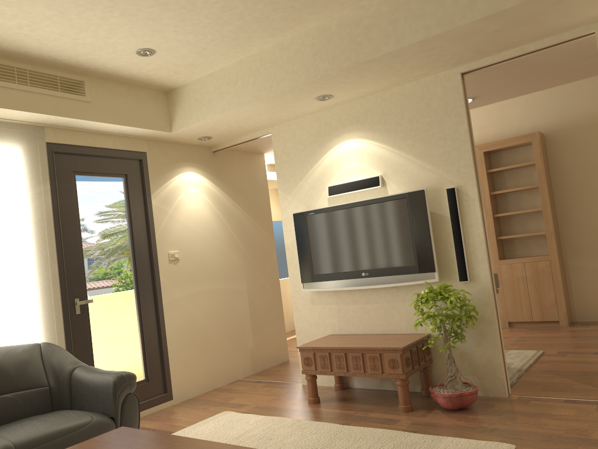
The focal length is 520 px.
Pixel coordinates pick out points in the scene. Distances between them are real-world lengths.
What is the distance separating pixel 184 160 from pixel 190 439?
11.7ft

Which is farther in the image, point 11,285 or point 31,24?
point 11,285

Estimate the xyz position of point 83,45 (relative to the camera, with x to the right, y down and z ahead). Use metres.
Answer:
(-1.59, -1.32, 3.81)

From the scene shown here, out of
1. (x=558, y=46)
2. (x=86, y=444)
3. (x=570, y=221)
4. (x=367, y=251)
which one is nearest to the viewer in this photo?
(x=86, y=444)

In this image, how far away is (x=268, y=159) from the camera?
701 centimetres

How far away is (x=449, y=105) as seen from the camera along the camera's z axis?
4.17 metres

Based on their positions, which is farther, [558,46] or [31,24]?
[558,46]

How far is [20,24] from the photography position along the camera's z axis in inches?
134

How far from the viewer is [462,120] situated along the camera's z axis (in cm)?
411

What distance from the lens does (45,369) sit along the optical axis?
145 inches

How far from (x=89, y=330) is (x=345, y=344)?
2185mm

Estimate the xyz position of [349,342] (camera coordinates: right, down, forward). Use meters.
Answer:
(0.42, 0.99, 4.35)

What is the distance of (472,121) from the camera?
23.9 feet

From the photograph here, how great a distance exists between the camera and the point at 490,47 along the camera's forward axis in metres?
3.76

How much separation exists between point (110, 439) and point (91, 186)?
8.79 ft

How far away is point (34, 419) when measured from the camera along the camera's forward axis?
3.23 metres

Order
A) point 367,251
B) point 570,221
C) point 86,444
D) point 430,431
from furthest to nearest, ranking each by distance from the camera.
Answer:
point 570,221 → point 367,251 → point 430,431 → point 86,444

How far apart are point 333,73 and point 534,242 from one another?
14.2ft

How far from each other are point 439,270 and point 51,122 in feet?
11.2

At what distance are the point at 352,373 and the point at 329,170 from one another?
185cm

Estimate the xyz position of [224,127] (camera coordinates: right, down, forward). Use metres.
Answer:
(-0.73, -0.95, 5.05)

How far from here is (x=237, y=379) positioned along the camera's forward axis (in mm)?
5681
